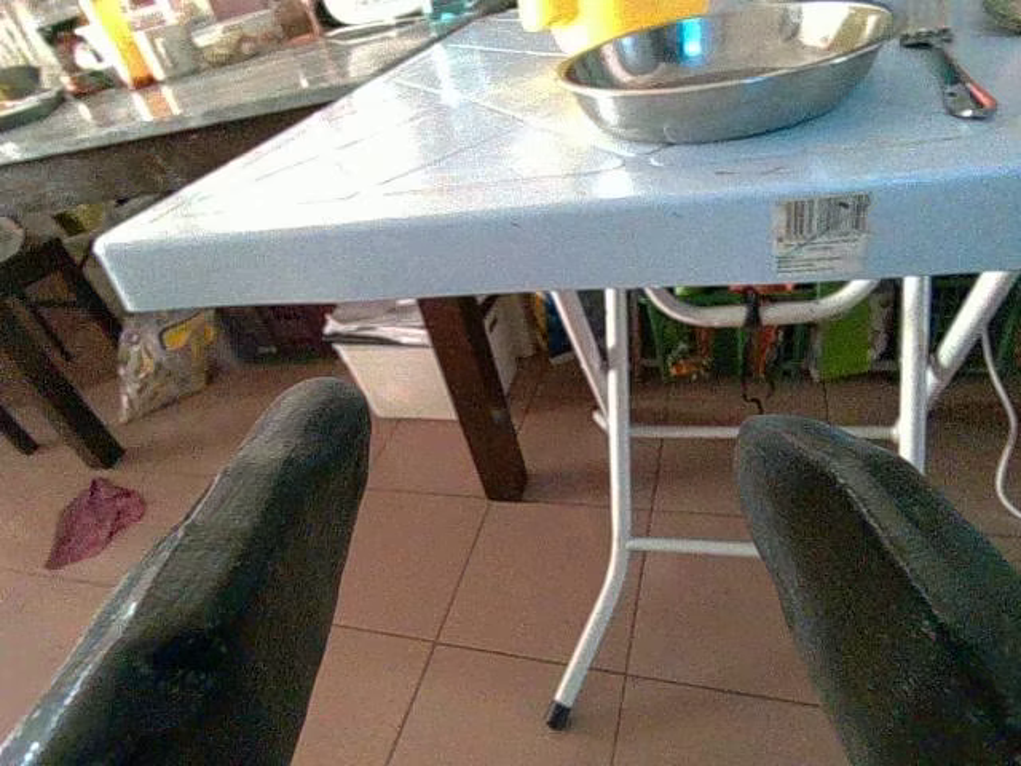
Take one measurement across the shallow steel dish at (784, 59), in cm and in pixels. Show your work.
Physical size ≈ 14.4 cm
Edge pixels: (584, 110), (898, 31)
Size in the image = √((898 - 584)² + (110 - 31)²) = 324 px
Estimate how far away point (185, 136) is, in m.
0.834
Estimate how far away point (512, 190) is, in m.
0.303
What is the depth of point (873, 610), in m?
0.070
